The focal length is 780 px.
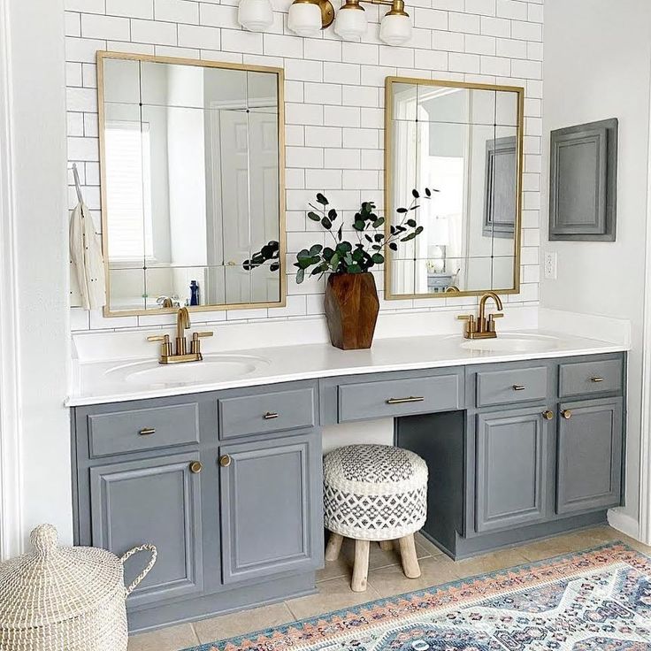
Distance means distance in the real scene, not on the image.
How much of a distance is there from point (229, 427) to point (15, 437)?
675 millimetres

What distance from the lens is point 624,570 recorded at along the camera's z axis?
307 centimetres

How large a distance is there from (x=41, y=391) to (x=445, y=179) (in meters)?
2.04

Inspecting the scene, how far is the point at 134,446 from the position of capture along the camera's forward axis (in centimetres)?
250

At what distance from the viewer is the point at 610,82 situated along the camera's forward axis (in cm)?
333

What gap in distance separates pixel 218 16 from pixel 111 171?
762 millimetres

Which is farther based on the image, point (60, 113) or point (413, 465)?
point (413, 465)

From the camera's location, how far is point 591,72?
3432 mm

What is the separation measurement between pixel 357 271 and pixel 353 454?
0.74 m

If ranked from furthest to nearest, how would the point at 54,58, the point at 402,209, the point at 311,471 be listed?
the point at 402,209 → the point at 311,471 → the point at 54,58

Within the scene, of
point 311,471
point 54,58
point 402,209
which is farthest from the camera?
point 402,209

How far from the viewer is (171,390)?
2.52 metres

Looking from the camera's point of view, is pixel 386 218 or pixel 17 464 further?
pixel 386 218

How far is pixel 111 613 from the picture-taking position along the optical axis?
2.25 metres

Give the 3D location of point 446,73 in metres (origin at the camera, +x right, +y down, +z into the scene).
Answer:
(0.55, -1.14, 3.53)

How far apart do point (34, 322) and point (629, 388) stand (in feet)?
7.98

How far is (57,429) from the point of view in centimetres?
240

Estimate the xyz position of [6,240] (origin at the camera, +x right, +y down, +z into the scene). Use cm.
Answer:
(-95, -25, 231)

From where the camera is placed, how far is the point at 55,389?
2.40 m

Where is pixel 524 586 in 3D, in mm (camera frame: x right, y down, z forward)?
(755, 994, 2957)

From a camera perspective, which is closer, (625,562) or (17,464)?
(17,464)

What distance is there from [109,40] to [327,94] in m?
0.91

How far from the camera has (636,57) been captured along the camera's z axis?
319 centimetres
